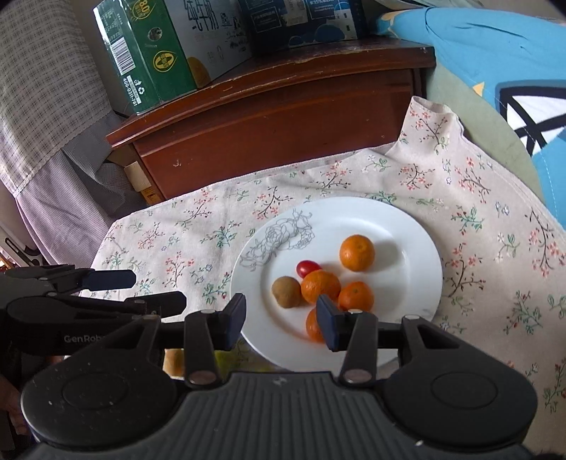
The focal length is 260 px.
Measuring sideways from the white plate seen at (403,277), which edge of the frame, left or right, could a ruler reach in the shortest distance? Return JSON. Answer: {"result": "right"}
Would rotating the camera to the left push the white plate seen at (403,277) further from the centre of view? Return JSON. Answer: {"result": "yes"}
